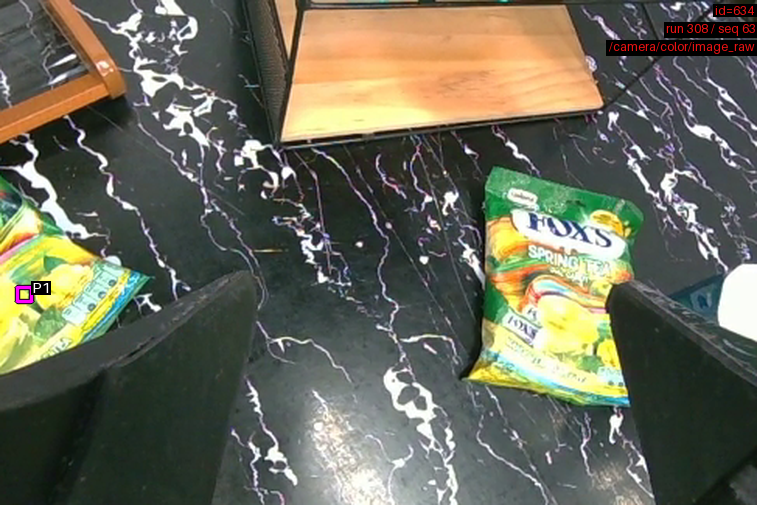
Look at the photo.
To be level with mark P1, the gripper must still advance 4 in.
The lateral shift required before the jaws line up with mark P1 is 9 in to the left.
